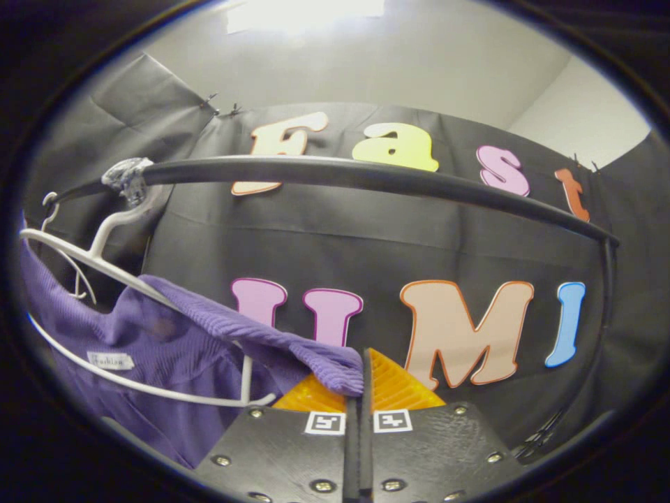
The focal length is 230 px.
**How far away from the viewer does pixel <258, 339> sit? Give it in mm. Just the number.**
115

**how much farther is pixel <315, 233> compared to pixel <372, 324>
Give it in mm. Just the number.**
79

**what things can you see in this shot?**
there's a purple ribbed garment, white hangers, a dark rail, colourful letters on a black backdrop, and the gripper with its orange fingers.

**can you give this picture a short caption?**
gripper reaching a purple garment on a hanger

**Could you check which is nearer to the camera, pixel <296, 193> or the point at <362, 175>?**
point at <362, 175>

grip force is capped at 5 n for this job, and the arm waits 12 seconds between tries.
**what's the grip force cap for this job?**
the grip force is capped at 5 n.

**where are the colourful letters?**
they're on the black sheet behind the rail.

